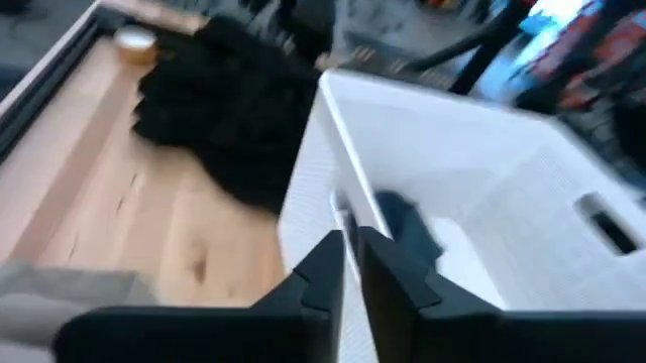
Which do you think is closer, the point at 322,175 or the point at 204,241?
the point at 322,175

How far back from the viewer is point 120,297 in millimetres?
309

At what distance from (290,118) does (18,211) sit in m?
0.338

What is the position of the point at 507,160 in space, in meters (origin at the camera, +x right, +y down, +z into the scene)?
(0.275, -0.038, 0.493)

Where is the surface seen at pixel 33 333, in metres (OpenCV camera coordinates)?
(-0.220, 0.111, 0.244)

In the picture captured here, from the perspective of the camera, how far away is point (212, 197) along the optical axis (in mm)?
437

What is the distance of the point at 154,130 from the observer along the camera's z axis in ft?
1.396

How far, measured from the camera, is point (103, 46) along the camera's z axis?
0.568m

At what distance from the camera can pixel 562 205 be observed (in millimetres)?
438

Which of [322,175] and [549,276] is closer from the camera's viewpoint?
[322,175]

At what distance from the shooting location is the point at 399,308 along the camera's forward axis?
0.069 metres

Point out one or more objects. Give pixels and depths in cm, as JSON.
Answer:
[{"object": "bin", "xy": [485, 151], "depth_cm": 46.5}]

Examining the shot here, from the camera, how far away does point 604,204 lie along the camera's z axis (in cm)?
39.4

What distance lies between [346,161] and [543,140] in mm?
373

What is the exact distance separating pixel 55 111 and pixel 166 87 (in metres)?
0.157

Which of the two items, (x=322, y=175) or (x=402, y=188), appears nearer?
(x=322, y=175)

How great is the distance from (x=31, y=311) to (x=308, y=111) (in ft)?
1.353

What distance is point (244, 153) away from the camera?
1.489 feet
